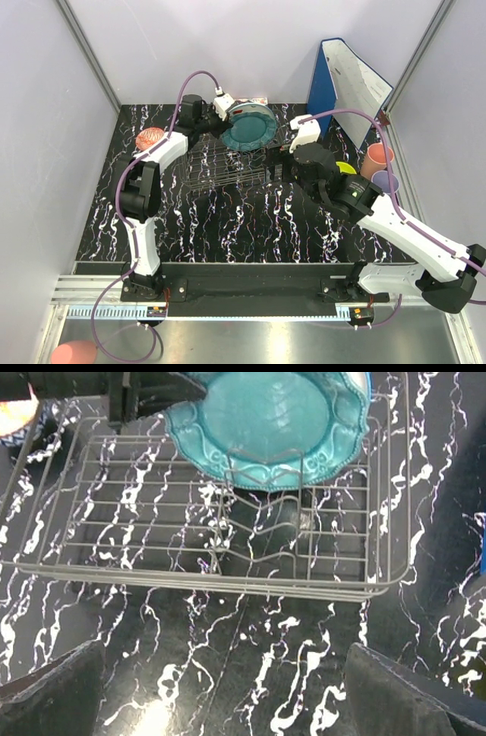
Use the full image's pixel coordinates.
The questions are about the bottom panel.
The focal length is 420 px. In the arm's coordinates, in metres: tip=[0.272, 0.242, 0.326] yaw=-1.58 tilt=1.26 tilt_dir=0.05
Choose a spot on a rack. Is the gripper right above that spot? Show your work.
Rack: at (200, 519)
Where the gripper would land: (275, 728)
Offset right in the image ≈ -0.081 m
Offset up in the image ≈ 0.253 m
Image right, in the arm's axes = (cos(yaw), sin(yaw)) = (cos(-1.58), sin(-1.58)) = (-0.009, -1.000)
Image up, in the arm's axes = (-sin(yaw), cos(yaw)) = (1.000, -0.009)
Move = offset right × image right + offset up × image up = -0.081 × (-0.009, -1.000) + 0.253 × (1.000, -0.009) = (0.254, 0.079) m
Goal = tip + move = (0.272, 0.242) + (0.254, 0.079) = (0.526, 0.321) m
Distance to move = √(0.254² + 0.079²) = 0.266 m
Lined up (within 0.02 m)? 0.266 ≥ 0.02, so no
